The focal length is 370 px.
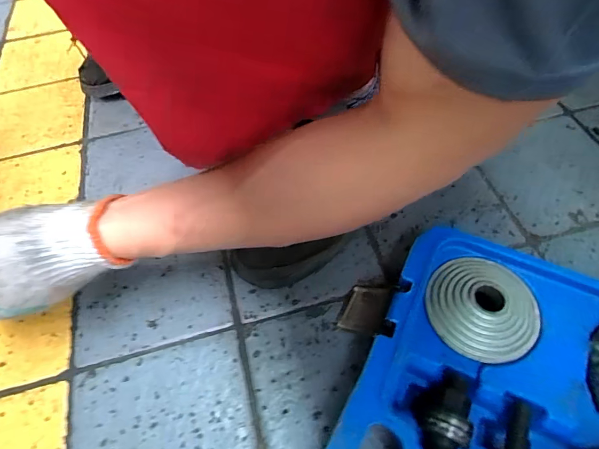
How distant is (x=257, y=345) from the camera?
0.342 metres

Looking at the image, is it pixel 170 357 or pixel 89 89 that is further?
pixel 89 89

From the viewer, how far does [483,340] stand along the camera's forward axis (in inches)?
11.21

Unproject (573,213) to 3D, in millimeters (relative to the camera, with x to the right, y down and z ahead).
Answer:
(294, -12, 395)

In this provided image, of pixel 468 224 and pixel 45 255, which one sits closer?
pixel 45 255

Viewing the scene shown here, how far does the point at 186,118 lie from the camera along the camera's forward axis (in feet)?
0.746

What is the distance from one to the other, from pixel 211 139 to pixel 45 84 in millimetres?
492

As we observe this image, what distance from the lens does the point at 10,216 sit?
0.848ft

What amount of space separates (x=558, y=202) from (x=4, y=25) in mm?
960

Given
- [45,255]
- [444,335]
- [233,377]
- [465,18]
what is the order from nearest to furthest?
1. [465,18]
2. [45,255]
3. [444,335]
4. [233,377]

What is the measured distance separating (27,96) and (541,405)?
0.736 m

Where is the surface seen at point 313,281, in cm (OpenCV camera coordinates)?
(1.4, 5.8, 37.2)

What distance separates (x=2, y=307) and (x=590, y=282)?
1.504 feet

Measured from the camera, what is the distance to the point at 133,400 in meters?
0.322

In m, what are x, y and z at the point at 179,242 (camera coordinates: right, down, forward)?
(-0.084, 0.013, 0.256)

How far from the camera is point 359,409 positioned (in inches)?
10.17

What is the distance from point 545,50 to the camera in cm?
14.2

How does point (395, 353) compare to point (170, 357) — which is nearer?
point (395, 353)

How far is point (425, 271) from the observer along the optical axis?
315mm

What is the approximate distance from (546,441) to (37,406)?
41.4cm

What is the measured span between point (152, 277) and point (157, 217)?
0.483ft

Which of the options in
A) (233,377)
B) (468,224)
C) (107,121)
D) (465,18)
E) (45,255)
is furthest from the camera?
(107,121)

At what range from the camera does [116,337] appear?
0.354m
